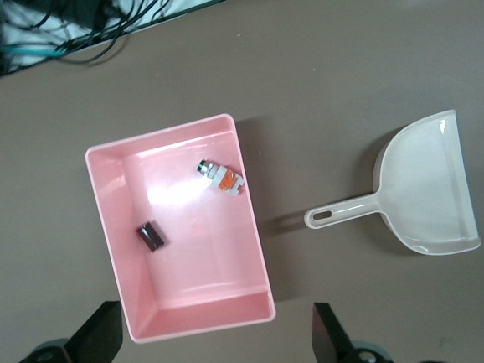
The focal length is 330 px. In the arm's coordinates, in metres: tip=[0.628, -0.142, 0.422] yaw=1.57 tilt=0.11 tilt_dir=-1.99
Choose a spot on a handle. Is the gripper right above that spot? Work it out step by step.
Handle: pixel (332, 214)
Going straight down, the gripper lands at: (254, 230)
Gap right in the picture ≈ 0.134 m
Gap up in the picture ≈ 0.015 m
Picture right, in the arm's axes = (cos(yaw), sin(yaw)) = (cos(1.57), sin(1.57)) = (0.001, 1.000)
Picture up, in the arm's axes = (-sin(yaw), cos(yaw)) = (-1.000, 0.001)
Move = gap right · picture right + gap up · picture up = 0.134 · (0.001, 1.000) + 0.015 · (-1.000, 0.001) = (-0.015, 0.134) m
Goal = tip + move = (0.628, -0.142) + (-0.015, 0.134) = (0.613, -0.008) m
Distance to move = √((-0.015)² + 0.134²) = 0.135 m
Lined up (within 0.02 m)? 0.135 ≥ 0.02, so no
